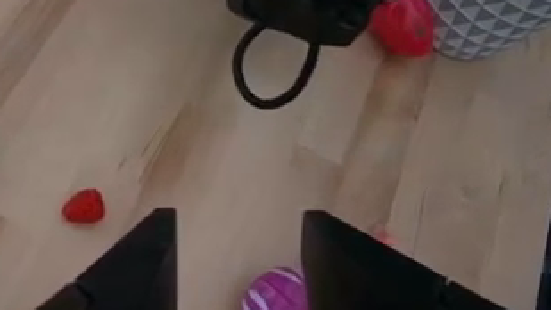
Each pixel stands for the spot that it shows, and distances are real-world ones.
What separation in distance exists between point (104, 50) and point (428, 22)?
0.275 metres

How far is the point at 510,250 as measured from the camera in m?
0.527

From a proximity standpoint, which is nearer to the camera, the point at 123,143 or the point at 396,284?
the point at 396,284

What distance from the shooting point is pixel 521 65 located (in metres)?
0.605

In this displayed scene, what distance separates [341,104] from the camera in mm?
498

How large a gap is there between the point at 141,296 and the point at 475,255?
1.570 feet

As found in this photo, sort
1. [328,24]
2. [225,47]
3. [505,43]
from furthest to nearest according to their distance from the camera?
[505,43], [225,47], [328,24]

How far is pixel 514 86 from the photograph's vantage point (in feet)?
1.940

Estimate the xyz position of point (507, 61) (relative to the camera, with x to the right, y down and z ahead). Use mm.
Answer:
(223, -92, 599)

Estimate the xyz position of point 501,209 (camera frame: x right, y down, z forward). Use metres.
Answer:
(0.194, 0.047, 0.536)

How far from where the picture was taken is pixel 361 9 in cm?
29.3

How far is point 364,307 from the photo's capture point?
81 millimetres

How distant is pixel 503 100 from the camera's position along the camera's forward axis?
579mm

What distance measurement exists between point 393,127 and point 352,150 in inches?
1.95

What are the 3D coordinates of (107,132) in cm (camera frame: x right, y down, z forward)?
(-12.0, -1.6, 40.3)

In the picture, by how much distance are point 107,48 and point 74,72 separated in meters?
0.033

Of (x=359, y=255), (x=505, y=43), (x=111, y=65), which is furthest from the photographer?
(x=505, y=43)

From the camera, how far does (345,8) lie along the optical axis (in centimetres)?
29.4

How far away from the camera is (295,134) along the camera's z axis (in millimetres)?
469

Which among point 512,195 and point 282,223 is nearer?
point 282,223

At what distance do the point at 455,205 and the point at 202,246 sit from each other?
230 mm

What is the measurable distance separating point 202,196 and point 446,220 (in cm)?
21.4

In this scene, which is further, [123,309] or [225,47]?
[225,47]
